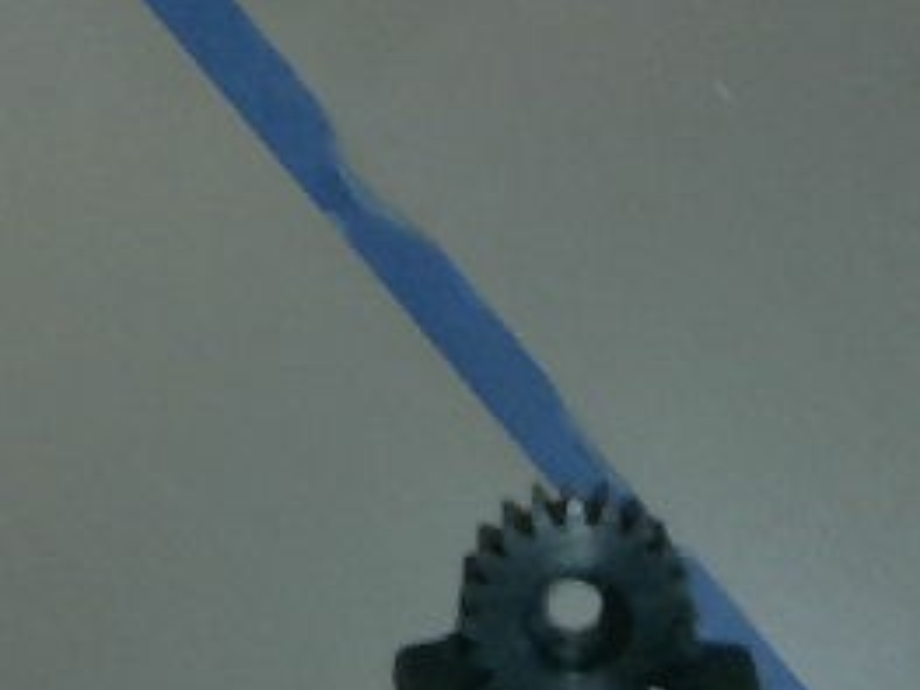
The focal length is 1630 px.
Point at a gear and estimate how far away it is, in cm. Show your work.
Pixel: (575, 618)
Edges: (460, 612), (690, 612)
Size in pixels = 690 - 460 = 230 px
Actual size ≈ 2.1 cm
Depth = focal length × actual size / size in pixels = 1630 × 2.1 / 230 = 14.9 cm
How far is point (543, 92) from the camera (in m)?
0.235
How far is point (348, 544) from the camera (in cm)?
24.8
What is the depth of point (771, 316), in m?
0.242
